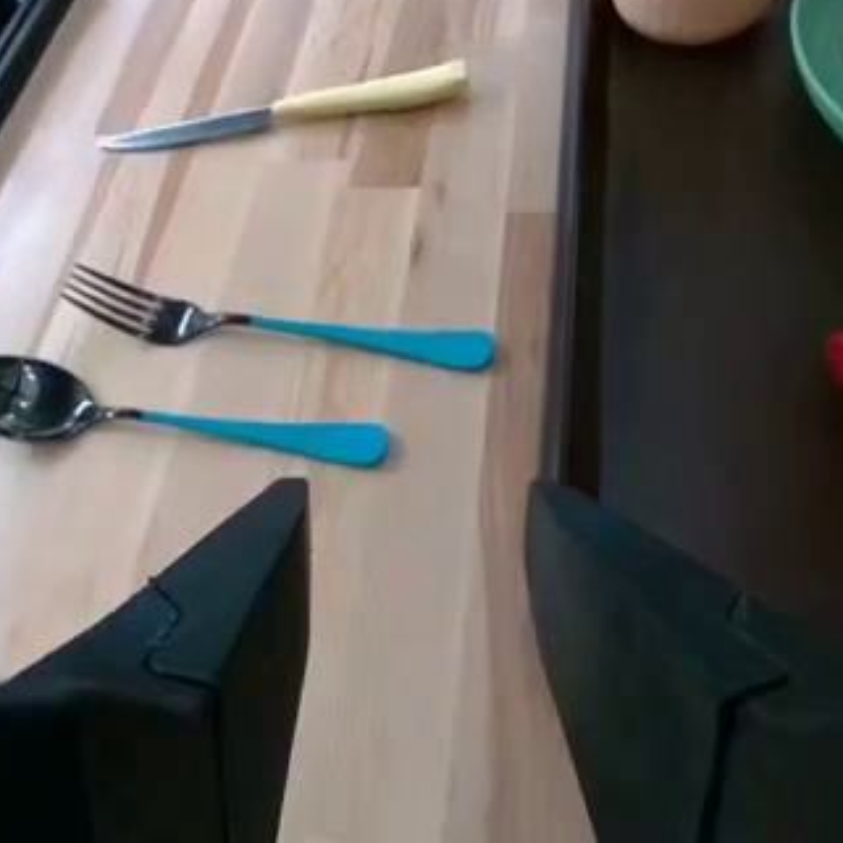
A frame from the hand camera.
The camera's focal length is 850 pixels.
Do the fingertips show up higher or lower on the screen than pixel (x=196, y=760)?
In the photo, the fingertips appear higher than pixel (x=196, y=760).
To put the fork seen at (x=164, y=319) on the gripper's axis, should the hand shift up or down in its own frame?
In the end effector's frame, pointing straight at the fork seen at (x=164, y=319) requires the gripper to move down.
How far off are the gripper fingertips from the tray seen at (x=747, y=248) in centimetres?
approx 31.0 centimeters
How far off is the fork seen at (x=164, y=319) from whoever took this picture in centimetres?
The fork seen at (x=164, y=319) sits about 40.5 centimeters away.
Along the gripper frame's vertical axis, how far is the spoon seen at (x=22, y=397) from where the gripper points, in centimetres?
The gripper's vertical error to the spoon seen at (x=22, y=397), expressed in its own frame, is 8.0 centimeters down.
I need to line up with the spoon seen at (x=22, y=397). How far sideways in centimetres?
15.7 centimeters to the left, approximately.
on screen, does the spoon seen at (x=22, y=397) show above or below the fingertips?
In the image, the spoon seen at (x=22, y=397) is above the fingertips.
